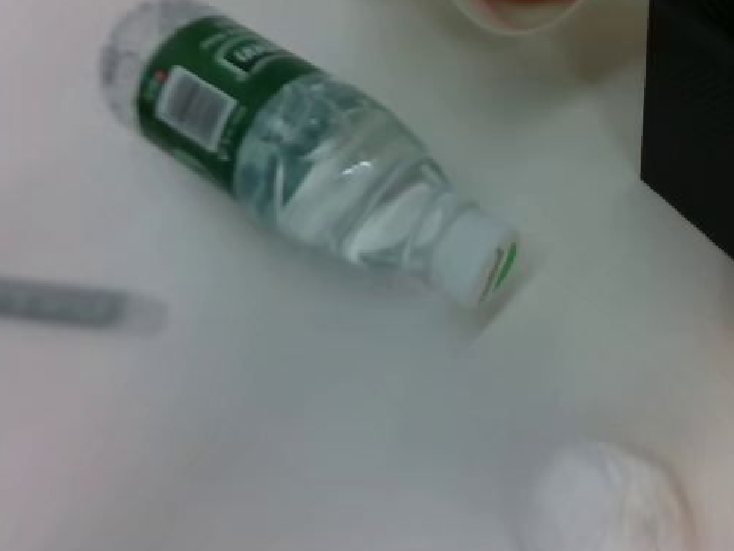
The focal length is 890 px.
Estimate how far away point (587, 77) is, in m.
0.38
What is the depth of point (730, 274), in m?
0.32
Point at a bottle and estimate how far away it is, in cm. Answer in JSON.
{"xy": [326, 171], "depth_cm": 30.8}
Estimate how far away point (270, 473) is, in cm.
31.3
